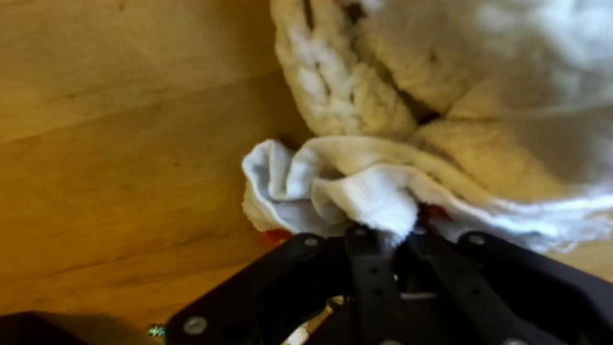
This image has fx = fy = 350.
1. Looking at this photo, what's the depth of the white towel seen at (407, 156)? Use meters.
About 0.118 m
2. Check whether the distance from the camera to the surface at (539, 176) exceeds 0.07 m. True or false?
True
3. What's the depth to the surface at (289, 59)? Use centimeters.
About 11.5 cm
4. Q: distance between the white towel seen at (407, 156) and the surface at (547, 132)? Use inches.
About 1.6 in
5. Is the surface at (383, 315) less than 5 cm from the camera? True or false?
False
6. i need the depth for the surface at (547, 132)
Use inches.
About 4.1 in
